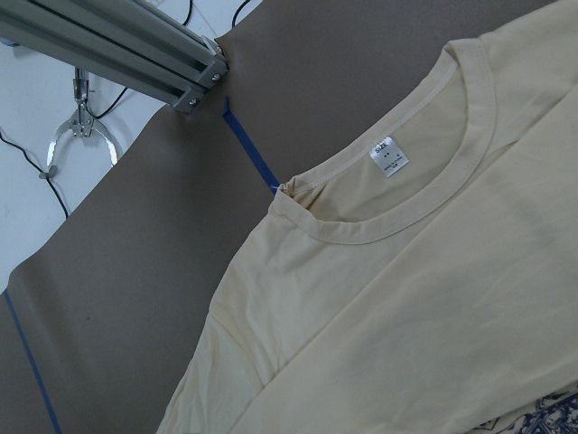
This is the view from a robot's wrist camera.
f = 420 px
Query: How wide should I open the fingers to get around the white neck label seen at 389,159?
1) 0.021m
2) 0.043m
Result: 1) 0.021m
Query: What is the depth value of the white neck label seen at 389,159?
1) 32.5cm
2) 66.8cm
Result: 1) 32.5cm
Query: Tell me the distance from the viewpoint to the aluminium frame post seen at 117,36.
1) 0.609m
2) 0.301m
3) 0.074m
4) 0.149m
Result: 2) 0.301m
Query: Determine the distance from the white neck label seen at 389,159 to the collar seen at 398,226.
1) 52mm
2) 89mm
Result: 1) 52mm
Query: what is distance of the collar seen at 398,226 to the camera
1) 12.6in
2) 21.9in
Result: 1) 12.6in
